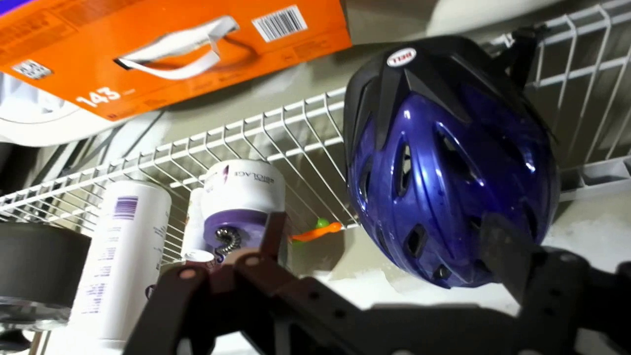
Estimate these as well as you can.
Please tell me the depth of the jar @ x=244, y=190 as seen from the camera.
Around 0.412 metres
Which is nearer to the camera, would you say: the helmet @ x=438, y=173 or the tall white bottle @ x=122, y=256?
The helmet
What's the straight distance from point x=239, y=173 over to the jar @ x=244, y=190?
Around 0.021 metres
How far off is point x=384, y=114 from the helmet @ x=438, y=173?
Around 0.071 metres
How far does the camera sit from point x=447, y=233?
Around 0.316 metres
